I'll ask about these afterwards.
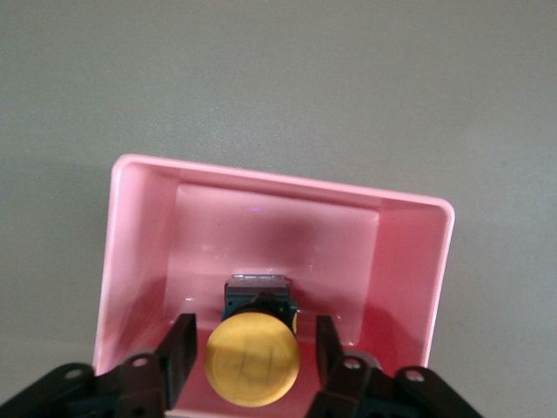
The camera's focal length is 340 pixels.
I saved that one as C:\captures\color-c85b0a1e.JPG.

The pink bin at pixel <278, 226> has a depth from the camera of 8.3 inches.
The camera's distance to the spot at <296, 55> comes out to 8.0 inches.
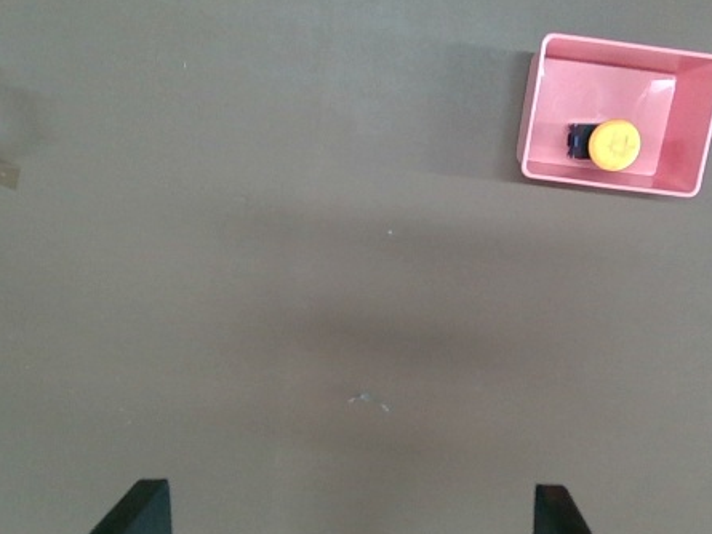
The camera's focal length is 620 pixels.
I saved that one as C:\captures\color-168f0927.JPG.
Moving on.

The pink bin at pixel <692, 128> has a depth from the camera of 19.3 inches.
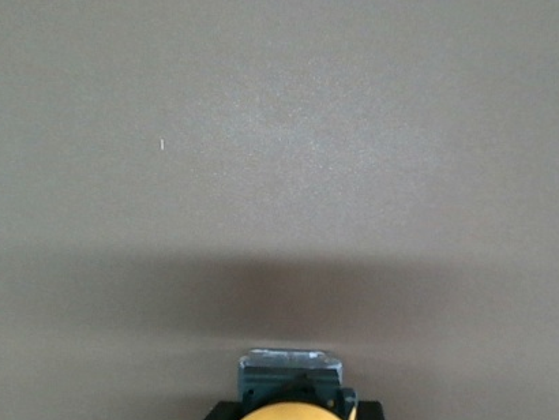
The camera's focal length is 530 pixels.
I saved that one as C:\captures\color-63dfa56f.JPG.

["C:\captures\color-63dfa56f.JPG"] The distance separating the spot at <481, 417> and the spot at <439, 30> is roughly 6.1 inches.
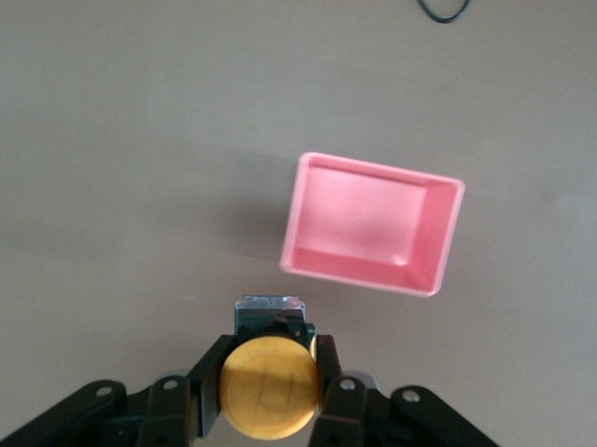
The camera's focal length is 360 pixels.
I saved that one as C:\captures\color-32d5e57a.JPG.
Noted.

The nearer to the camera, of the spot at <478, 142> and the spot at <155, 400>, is the spot at <155, 400>.
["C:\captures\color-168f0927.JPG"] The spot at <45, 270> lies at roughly 23.7 inches from the camera.
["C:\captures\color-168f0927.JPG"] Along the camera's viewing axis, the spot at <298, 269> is 23.1 inches out.
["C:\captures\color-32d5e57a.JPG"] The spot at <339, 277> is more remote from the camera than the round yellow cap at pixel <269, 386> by 7.9 inches.
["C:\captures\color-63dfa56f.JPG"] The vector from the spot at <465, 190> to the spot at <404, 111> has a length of 1.5 inches.
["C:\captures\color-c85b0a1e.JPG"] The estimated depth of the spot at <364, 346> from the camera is 8.3 inches.
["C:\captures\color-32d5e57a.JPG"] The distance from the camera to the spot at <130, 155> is 15.0 inches.
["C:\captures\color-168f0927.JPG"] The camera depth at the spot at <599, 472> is 24.3 inches.
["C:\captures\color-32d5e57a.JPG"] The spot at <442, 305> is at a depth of 16.1 inches.
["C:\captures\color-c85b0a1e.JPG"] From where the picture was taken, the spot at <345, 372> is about 4.3 inches away.
